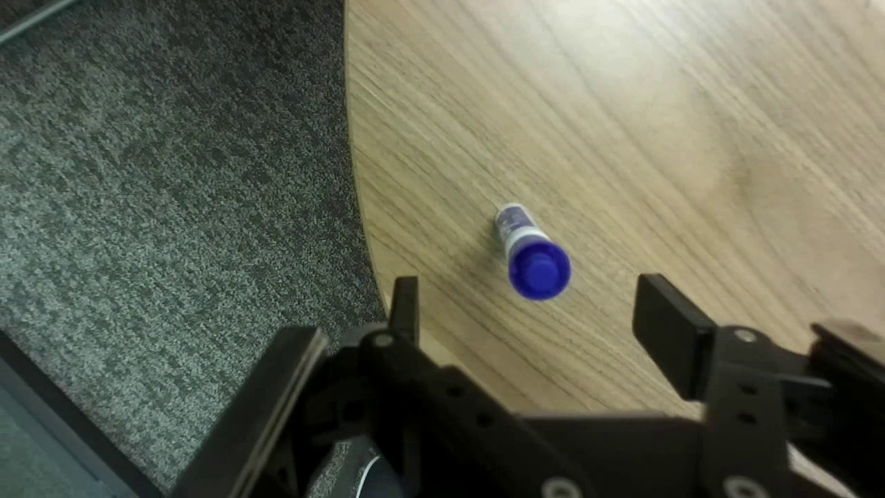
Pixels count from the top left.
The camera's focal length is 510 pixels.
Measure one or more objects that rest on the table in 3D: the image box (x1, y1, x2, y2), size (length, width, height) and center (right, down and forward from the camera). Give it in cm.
blue capped marker: [495, 203, 571, 300], [3.0, 2.1, 8.0], [3.6, -0.3, 22.1] cm

